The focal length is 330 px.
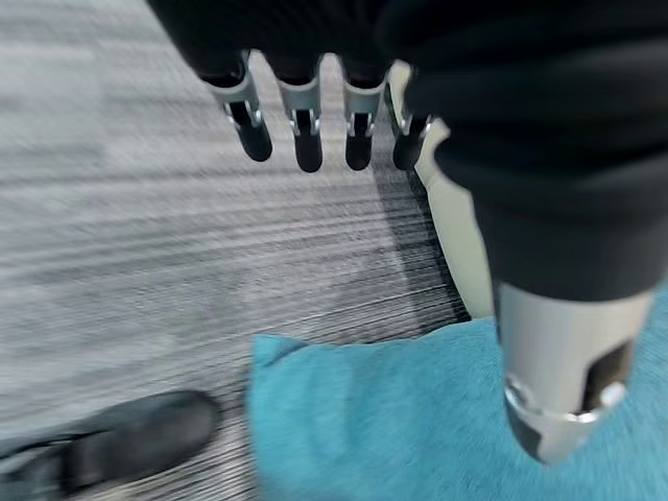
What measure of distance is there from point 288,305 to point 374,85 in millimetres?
417

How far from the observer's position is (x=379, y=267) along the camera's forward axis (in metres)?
0.581

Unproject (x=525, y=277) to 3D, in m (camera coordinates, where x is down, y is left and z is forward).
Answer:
(0.001, -0.035, 0.062)

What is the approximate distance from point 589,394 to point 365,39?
87 mm

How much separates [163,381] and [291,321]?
0.190 m

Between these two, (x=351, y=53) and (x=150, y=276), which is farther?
(x=150, y=276)

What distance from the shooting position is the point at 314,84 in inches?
5.63

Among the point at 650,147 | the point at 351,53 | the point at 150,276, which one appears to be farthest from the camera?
the point at 150,276

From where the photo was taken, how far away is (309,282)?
540 millimetres

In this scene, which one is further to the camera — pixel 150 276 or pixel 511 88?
pixel 150 276

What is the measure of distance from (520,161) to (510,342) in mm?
41

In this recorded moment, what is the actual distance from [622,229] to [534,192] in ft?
0.046

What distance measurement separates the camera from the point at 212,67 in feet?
0.293

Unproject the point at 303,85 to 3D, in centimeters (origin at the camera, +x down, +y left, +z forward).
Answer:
(-7.9, 1.6, 14.0)

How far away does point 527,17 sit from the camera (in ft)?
0.140

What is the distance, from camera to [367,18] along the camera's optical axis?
0.206 ft

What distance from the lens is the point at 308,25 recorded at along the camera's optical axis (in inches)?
2.70

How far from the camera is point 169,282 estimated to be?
49.1cm

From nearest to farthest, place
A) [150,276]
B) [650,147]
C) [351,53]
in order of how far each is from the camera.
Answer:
[650,147] < [351,53] < [150,276]

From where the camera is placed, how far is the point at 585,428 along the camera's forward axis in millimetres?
73

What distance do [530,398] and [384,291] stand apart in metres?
0.494

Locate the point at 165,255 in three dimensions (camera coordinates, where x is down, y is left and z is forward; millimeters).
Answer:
(-22, 269, 501)
